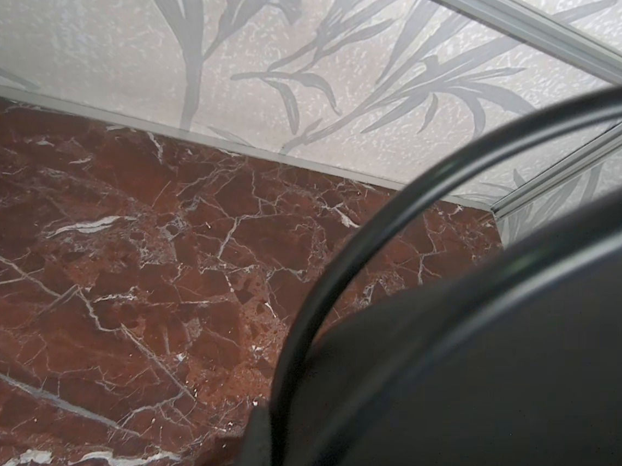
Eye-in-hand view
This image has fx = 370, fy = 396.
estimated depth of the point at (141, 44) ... 538 millimetres
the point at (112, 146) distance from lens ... 594 millimetres
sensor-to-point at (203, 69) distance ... 587 millimetres
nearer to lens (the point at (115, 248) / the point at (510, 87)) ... the point at (115, 248)
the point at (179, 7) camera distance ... 498 millimetres
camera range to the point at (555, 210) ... 899 millimetres
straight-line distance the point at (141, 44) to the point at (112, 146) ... 164 millimetres
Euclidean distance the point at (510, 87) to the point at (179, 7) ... 573 millimetres
